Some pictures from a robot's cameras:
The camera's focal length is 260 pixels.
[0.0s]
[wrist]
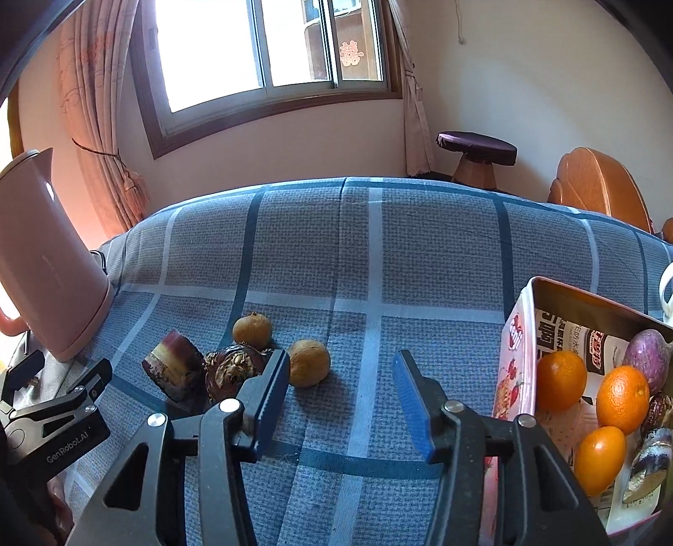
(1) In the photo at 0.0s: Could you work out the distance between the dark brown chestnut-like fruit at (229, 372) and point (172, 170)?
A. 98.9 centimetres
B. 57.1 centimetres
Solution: A
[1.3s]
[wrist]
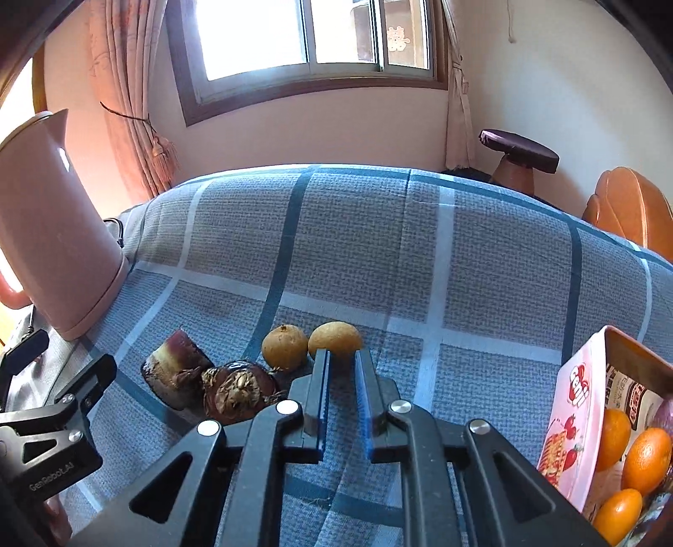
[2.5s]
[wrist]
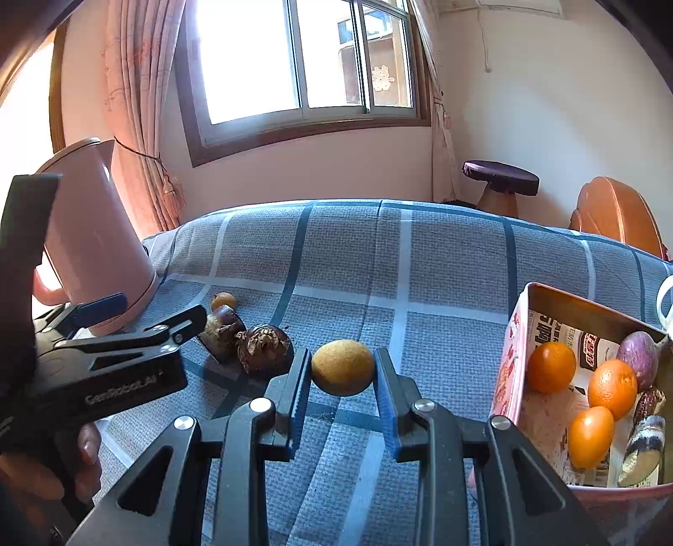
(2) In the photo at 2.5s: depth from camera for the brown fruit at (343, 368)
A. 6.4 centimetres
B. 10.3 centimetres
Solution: B
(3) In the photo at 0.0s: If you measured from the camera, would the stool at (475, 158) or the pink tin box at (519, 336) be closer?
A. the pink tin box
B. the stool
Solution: A
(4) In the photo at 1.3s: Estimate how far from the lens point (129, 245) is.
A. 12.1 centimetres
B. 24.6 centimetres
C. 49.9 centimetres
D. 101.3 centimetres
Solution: B
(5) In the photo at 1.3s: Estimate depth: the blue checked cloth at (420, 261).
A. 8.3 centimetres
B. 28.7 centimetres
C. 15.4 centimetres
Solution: C
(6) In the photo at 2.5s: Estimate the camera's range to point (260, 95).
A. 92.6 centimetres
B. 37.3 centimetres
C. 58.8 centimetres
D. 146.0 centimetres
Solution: A
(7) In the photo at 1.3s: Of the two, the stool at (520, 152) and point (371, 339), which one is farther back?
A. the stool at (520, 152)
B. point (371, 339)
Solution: A
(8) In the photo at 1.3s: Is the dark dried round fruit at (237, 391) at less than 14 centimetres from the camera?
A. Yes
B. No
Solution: A
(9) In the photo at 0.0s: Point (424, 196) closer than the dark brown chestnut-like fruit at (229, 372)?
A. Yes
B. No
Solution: B
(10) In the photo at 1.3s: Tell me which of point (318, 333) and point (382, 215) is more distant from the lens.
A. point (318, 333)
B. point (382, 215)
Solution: B
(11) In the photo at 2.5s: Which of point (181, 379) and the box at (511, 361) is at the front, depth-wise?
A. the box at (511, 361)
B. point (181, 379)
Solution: B
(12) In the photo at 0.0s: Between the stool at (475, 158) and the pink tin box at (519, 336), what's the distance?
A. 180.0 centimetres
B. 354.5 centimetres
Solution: A
